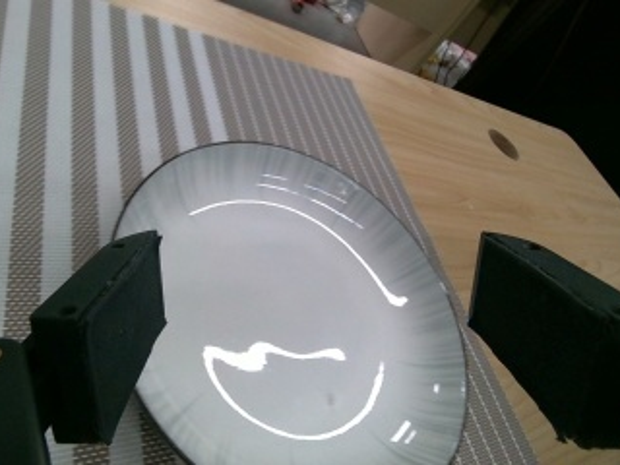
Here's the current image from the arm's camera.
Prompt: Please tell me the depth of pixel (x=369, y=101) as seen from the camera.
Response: Roughly 40.1cm

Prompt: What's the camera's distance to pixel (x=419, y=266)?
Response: Roughly 24.9cm

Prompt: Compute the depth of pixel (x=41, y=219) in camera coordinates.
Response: Roughly 17.3cm

